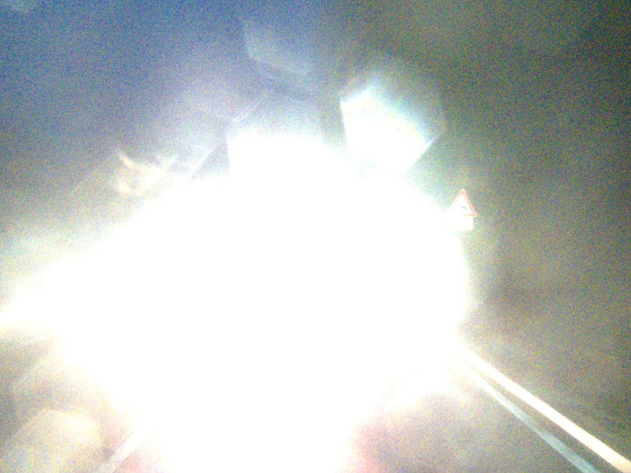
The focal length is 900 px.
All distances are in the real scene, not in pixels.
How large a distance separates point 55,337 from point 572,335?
9.19 meters

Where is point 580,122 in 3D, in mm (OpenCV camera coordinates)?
(6803, -2800, 22871)

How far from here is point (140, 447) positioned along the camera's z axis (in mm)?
7249

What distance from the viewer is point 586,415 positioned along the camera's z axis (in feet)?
26.6

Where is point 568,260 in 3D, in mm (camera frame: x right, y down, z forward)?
(5906, 530, 20753)

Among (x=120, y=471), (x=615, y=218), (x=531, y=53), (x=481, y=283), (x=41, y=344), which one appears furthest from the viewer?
(x=481, y=283)

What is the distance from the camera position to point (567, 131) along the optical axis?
22.8 metres

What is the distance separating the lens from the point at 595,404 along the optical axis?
30.3 feet

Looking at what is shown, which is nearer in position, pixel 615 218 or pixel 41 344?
pixel 41 344

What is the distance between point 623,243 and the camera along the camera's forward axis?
56.5 feet

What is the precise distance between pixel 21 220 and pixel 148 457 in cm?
5567

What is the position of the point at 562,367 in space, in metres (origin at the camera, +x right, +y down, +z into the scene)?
(3.67, 1.85, 13.19)

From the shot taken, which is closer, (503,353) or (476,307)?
(503,353)

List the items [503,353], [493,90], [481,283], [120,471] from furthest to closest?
[493,90]
[481,283]
[503,353]
[120,471]

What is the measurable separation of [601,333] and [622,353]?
1.70m

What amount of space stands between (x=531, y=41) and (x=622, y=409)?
1520 centimetres

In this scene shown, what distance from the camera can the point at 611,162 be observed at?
17394 mm

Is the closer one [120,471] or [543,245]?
[120,471]

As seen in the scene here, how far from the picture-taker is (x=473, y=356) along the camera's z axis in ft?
44.5

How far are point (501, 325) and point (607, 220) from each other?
3.52 metres

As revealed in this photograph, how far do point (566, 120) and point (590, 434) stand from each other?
1403cm

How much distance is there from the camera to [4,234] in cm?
6006

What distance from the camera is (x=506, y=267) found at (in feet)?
79.3
